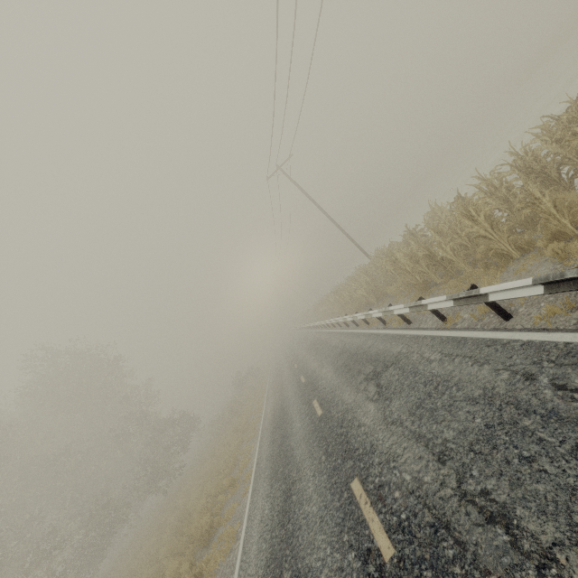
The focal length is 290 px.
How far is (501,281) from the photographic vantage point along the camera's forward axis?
264 inches

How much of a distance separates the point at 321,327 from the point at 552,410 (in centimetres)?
2405

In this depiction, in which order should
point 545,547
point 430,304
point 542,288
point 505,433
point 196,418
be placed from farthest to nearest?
point 196,418 → point 430,304 → point 542,288 → point 505,433 → point 545,547

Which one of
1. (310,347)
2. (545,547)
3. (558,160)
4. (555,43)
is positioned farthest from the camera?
(555,43)

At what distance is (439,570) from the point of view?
2.95 meters

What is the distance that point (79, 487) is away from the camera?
83.5 ft

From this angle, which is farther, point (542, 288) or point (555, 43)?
point (555, 43)

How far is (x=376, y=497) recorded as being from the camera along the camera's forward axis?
14.6 feet

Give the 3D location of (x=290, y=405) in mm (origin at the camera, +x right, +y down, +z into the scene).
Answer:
(64, 5555, 13727)

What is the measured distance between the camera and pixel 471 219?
274 inches

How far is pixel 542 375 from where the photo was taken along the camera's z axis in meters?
3.73

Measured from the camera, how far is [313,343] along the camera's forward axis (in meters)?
22.9

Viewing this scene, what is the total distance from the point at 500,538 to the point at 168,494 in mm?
33726

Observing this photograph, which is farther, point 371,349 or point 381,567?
point 371,349

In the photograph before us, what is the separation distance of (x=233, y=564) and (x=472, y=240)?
1093 cm

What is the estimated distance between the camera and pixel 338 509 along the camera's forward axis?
5.01 m

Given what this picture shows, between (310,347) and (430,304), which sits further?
(310,347)

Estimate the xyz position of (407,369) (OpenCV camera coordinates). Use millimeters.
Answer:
(2790, 1899, 6789)

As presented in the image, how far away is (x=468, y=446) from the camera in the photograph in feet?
12.4

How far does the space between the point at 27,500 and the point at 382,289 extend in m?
32.6
